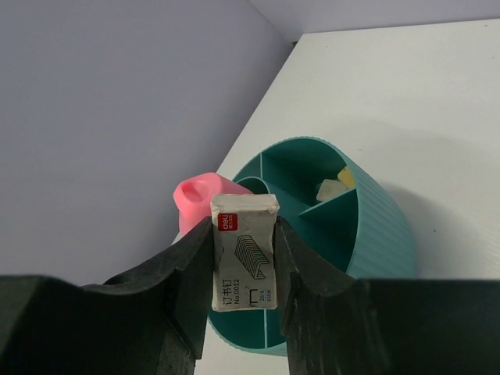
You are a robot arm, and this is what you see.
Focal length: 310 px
Query: How far off are the gripper fingertips from the organiser at x=383, y=226? Give it in cm. No need to be exact.
Result: 8 centimetres
Query: I need the distance from the fingertips to the small white staple box at x=244, y=251. Give it in cm. No need to be exact.
Result: 2 centimetres
Query: Do you know how far the fingertips are from the pink stick at x=195, y=201? Give it in cm. No need to be exact.
Result: 3 centimetres
